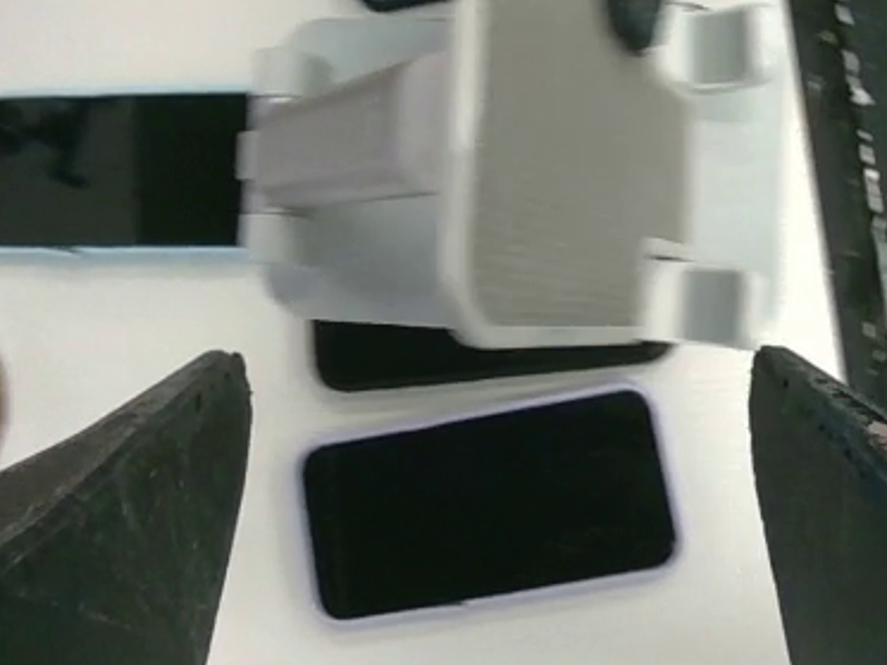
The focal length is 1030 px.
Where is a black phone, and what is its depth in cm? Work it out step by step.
Position in the image: (485, 499)
Opposite edges: (309, 538), (664, 474)
Span in the image = sqrt((664 - 309)**2 + (538 - 474)**2) = 361 px
Physical span ~ 14.3 cm
Depth = focal length * physical span / span in the image = 1030 * 14.3 / 361 = 40.8 cm
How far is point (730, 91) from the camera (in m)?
0.21
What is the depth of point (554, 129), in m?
0.15
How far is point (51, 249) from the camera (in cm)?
44.9
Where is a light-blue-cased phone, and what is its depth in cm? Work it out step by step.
Position in the image: (108, 172)
Opposite edges: (104, 97), (107, 249)
Span in the image = sqrt((107 - 104)**2 + (249 - 97)**2) = 152 px
Physical span ~ 6.9 cm
Depth = focal length * physical span / span in the image = 1030 * 6.9 / 152 = 46.8 cm
